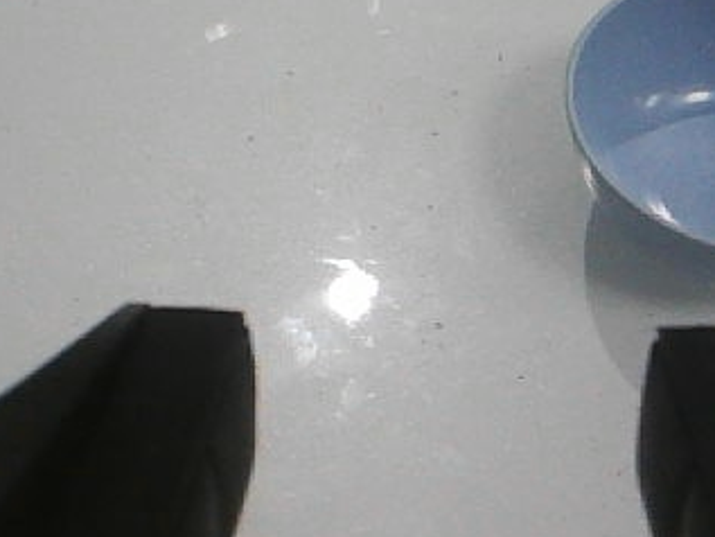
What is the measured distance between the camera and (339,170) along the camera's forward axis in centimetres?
44.0

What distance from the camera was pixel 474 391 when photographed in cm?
38.6

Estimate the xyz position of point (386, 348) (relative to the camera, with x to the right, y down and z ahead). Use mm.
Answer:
(11, 28, 397)

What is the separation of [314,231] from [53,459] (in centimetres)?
33.6

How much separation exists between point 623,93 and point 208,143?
0.552ft

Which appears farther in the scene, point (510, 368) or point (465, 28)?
point (465, 28)

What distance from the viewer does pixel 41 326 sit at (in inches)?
16.29

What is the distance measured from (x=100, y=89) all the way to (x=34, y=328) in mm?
113

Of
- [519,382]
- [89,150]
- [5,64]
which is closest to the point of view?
[519,382]

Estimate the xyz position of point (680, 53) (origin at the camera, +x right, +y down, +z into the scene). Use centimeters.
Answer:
(12.9, -8.6, 42.8)

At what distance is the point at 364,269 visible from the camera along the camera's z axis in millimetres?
415

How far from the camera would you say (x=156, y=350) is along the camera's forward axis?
0.11 meters

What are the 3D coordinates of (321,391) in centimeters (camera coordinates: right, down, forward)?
(-1.2, 4.2, 39.0)

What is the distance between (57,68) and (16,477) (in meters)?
0.42

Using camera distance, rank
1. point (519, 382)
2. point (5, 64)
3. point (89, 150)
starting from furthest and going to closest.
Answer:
point (5, 64), point (89, 150), point (519, 382)

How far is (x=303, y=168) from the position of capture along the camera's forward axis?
44.2cm

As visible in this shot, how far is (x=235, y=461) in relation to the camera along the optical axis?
111 millimetres

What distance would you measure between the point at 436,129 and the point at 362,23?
7.0 cm

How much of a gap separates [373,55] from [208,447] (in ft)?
1.27

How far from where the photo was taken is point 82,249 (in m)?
0.43

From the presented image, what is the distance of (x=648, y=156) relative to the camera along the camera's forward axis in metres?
0.43

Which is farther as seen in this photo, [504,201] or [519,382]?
[504,201]

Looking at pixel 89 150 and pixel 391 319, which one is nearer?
pixel 391 319
